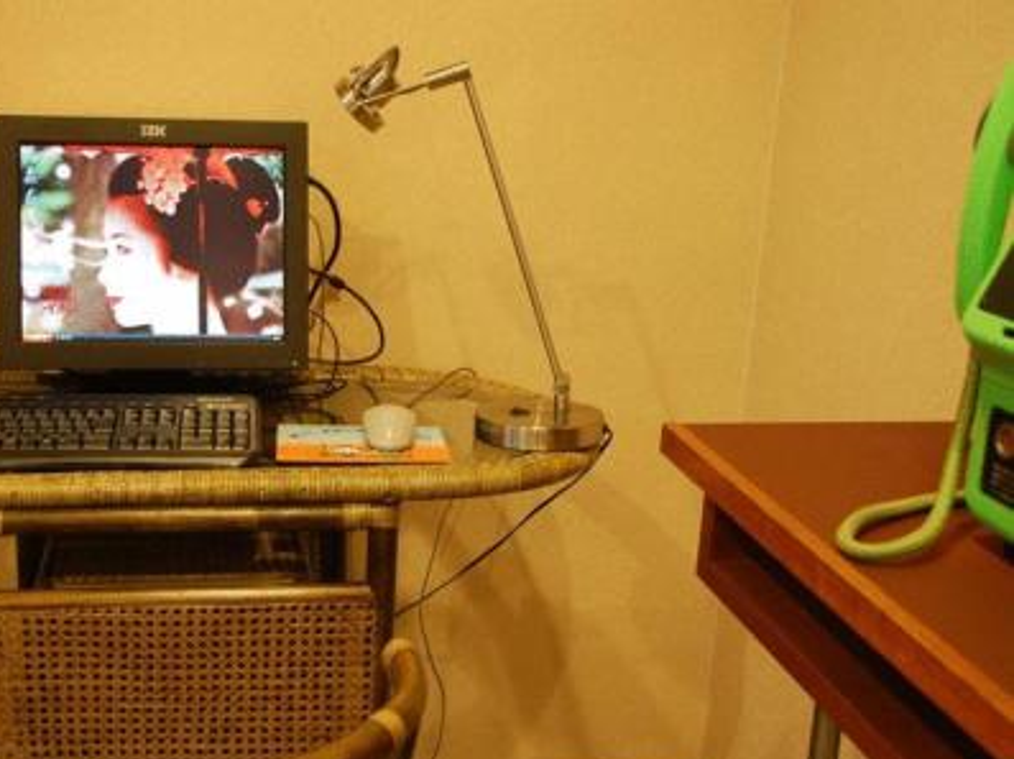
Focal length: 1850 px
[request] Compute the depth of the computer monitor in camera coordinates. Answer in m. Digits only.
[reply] 2.1
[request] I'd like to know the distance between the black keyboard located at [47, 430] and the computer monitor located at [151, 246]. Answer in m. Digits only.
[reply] 0.3
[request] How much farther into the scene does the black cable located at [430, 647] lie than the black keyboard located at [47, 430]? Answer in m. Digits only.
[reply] 0.7
